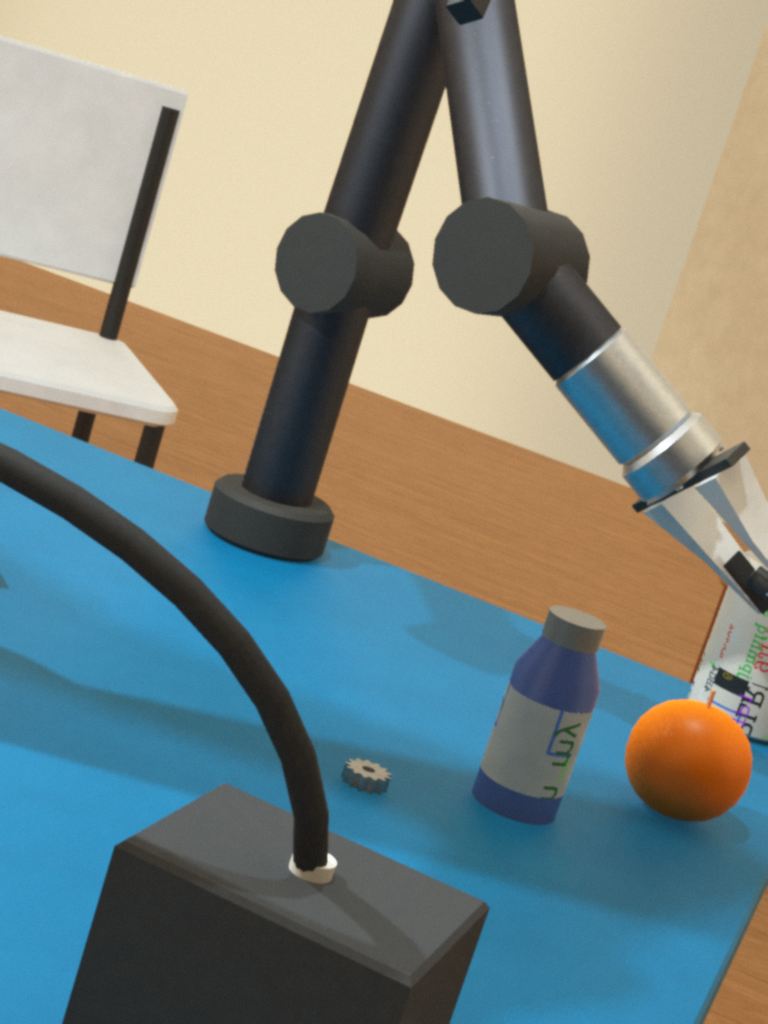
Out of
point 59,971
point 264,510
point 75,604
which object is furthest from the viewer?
point 264,510

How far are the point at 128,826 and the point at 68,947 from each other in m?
0.117

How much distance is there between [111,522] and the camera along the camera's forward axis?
545mm

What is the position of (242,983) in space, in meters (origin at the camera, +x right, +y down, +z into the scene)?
(-0.041, 0.137, 0.548)

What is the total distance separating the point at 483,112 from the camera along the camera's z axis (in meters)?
1.120

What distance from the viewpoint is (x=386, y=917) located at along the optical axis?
56.3 cm

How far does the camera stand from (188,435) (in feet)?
14.872

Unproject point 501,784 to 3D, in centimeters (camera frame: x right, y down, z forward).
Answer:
(5.9, 13.8, 95.6)

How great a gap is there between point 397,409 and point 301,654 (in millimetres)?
4628

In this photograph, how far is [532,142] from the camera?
1122 millimetres

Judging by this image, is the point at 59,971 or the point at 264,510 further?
the point at 264,510

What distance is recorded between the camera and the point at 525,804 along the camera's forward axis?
954 mm

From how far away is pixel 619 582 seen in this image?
4.429m

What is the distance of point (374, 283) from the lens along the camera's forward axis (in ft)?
4.104

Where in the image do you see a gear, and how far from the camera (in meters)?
(366, 776), 0.931 meters

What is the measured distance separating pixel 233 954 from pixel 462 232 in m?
0.610

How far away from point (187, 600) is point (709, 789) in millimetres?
528

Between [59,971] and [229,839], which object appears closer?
[229,839]
